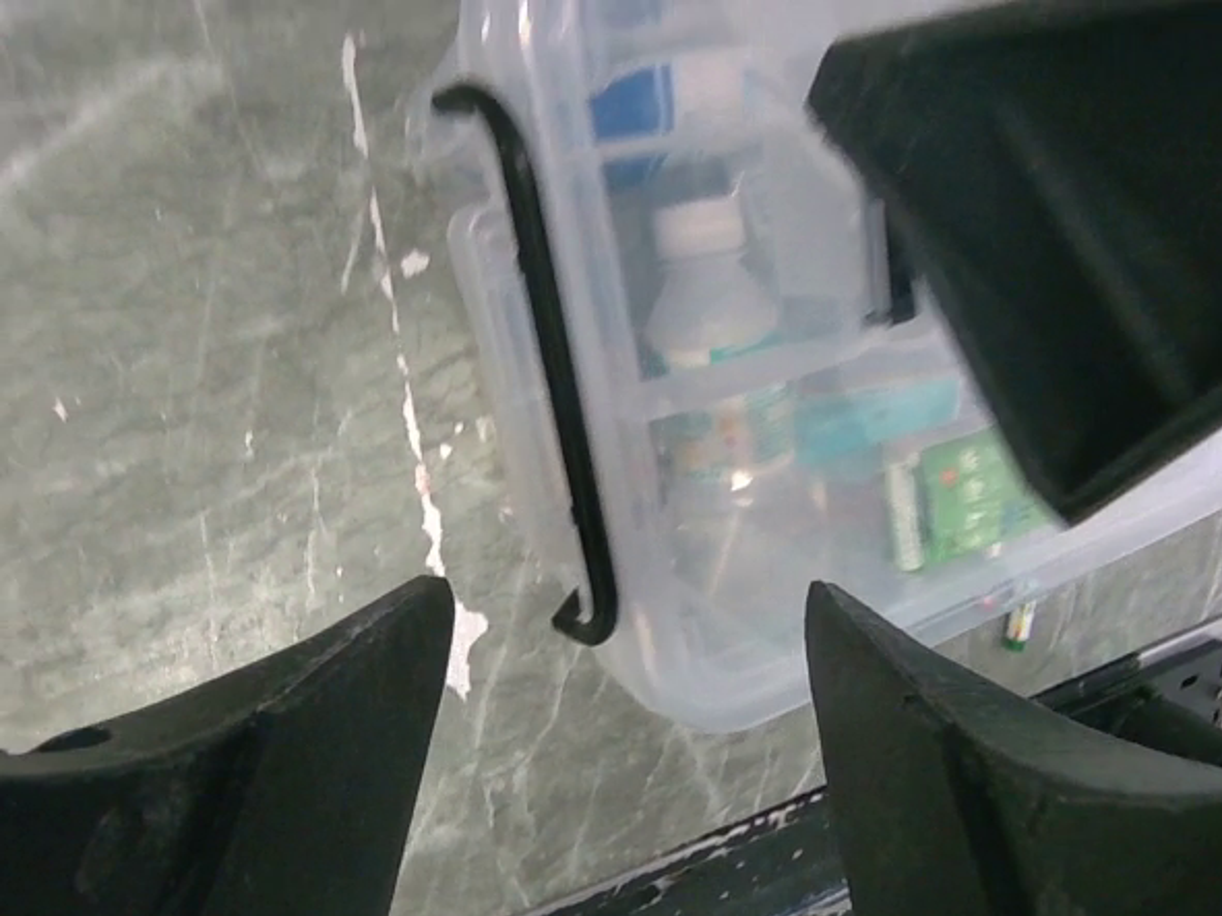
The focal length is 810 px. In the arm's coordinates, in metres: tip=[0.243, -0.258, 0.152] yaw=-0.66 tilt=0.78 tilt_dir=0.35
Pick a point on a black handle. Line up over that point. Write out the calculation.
Black handle: at (466, 98)
Going straight down, the gripper lands at: (635, 582)
Gap right in the picture ≈ -0.028 m
Gap up in the picture ≈ 0.087 m
Picture right, in the arm's axes = (cos(yaw), sin(yaw)) = (cos(-0.66), sin(-0.66)) = (0.790, -0.613)
Picture up, in the arm's axes = (-sin(yaw), cos(yaw)) = (0.613, 0.790)
Move = gap right · picture right + gap up · picture up = -0.028 · (0.790, -0.613) + 0.087 · (0.613, 0.790) = (0.031, 0.086) m
Target = tip + move = (0.243, -0.258) + (0.031, 0.086) = (0.274, -0.172) m
Distance to move = √(0.031² + 0.086²) = 0.091 m
Lined up before the move (within 0.02 m)? 0.091 ≥ 0.02, so no
